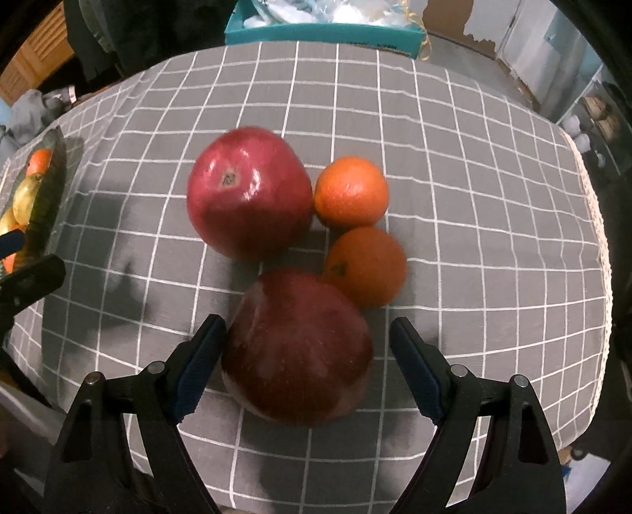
Question: Are the camera and the spot at pixel (156, 248) separated by more than 30 cm? Answer in JSON.
Answer: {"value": false}

Question: At what distance from the camera does the spot at pixel (290, 210) appear in cm? Answer in JSON.
Answer: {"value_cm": 11.7}

Question: Depth to the spot at pixel (381, 186), please. Report lengths in cm. Answer in JSON.
Answer: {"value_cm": 12.5}

Question: In terms of distance to the camera, which is greater: the spot at pixel (413, 288) or the spot at pixel (359, 408)? Answer in JSON.
Answer: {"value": "spot at pixel (413, 288)"}

Question: what is distance of the spot at pixel (170, 321) to the camera
Report lengths in cm. Answer in JSON.
Answer: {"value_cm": 14.0}

Question: How far back from the lens is the spot at pixel (398, 392) in cm? Answer in JSON.
Answer: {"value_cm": 12.3}

